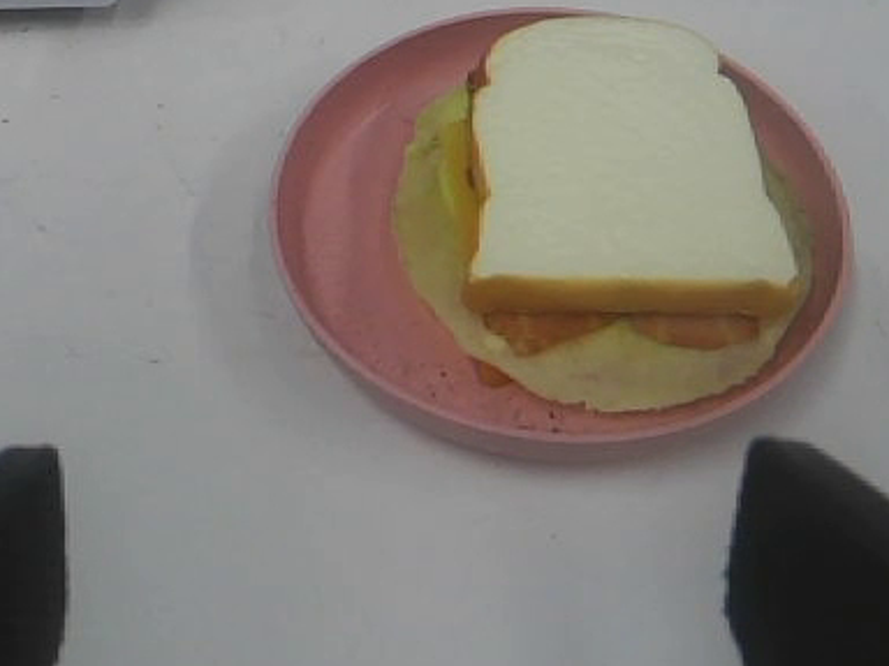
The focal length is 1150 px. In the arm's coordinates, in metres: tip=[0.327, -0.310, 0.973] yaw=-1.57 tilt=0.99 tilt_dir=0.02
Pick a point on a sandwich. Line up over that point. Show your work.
Sandwich: at (600, 237)
Going straight down, the gripper lands: below the picture
Error right in the picture ≈ 0.068 m
Error up in the picture ≈ 0.176 m
Picture right, in the arm's axes = (cos(yaw), sin(yaw)) = (cos(-1.57), sin(-1.57)) = (0.001, -1.000)
Picture up, in the arm's axes = (-sin(yaw), cos(yaw)) = (1.000, 0.001)
Move = error right * picture right + error up * picture up = 0.068 * (0.001, -1.000) + 0.176 * (1.000, 0.001) = (0.176, -0.068) m
Target = tip + move = (0.327, -0.310) + (0.176, -0.068) = (0.503, -0.378) m
Length of the move = sqrt(0.176^2 + (-0.068)^2) = 0.189 m
Lined up before the move (within 0.02 m)? 0.189 >= 0.02, so no
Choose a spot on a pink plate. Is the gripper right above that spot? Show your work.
Pink plate: at (343, 276)
Going straight down, the gripper lands: below the picture
Error right in the picture ≈ -0.020 m
Error up in the picture ≈ 0.195 m
Picture right, in the arm's axes = (cos(yaw), sin(yaw)) = (cos(-1.57), sin(-1.57)) = (0.001, -1.000)
Picture up, in the arm's axes = (-sin(yaw), cos(yaw)) = (1.000, 0.001)
Move = error right * picture right + error up * picture up = -0.020 * (0.001, -1.000) + 0.195 * (1.000, 0.001) = (0.195, 0.020) m
Target = tip + move = (0.327, -0.310) + (0.195, 0.020) = (0.522, -0.290) m
Length of the move = sqrt(0.195^2 + 0.020^2) = 0.196 m
Lined up (within 0.02 m)? 0.196 >= 0.02, so no
